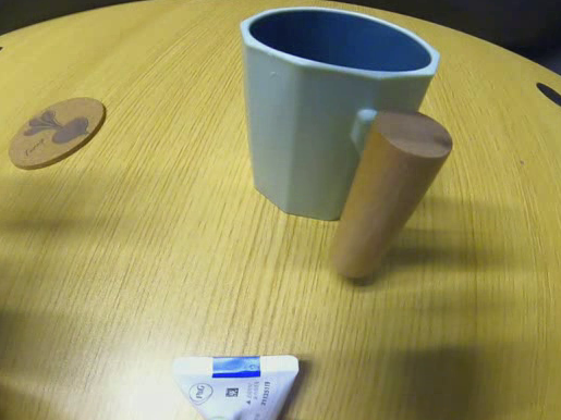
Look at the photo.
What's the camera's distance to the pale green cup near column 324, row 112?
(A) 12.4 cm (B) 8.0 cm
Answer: A
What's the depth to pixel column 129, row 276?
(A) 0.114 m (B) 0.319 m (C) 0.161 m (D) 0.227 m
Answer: C
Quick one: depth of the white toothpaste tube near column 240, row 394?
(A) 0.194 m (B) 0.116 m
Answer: B
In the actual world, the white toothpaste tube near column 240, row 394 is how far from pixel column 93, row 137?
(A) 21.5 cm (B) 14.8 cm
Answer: A
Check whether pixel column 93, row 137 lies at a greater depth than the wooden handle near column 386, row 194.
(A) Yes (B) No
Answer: A
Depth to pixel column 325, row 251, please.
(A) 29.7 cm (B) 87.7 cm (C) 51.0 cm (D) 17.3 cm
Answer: D
